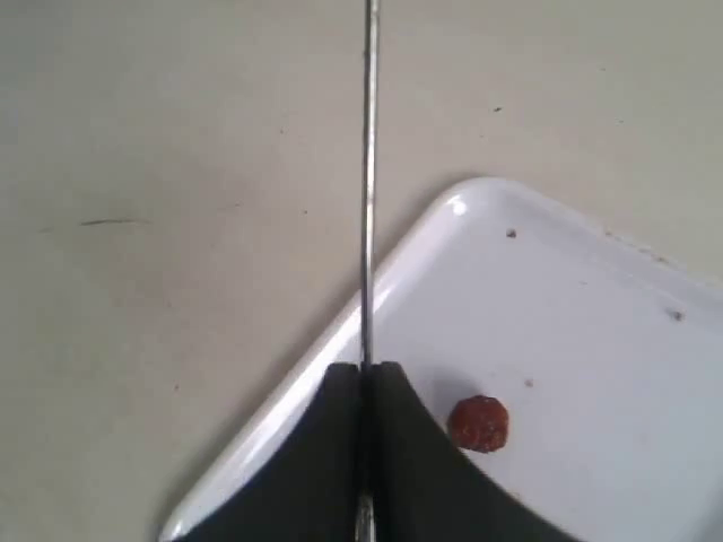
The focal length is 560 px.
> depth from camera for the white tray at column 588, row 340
~25.0 cm
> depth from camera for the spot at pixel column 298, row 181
~35.9 cm
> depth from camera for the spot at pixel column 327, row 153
~36.1 cm
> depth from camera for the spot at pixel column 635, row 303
~25.1 cm
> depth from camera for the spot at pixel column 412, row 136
~34.1 cm
